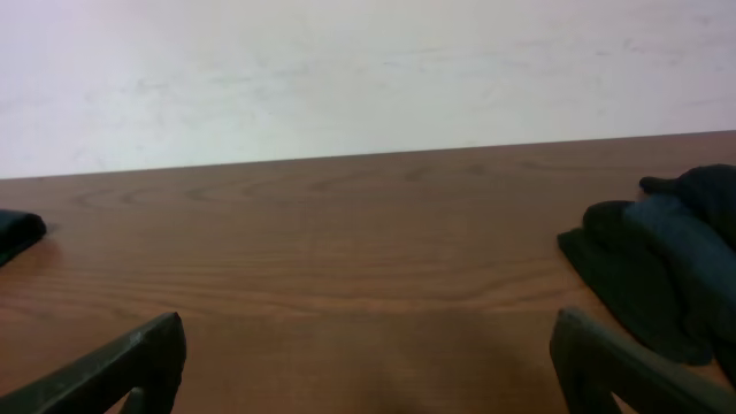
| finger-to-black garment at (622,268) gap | 31 centimeters |
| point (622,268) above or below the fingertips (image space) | above |
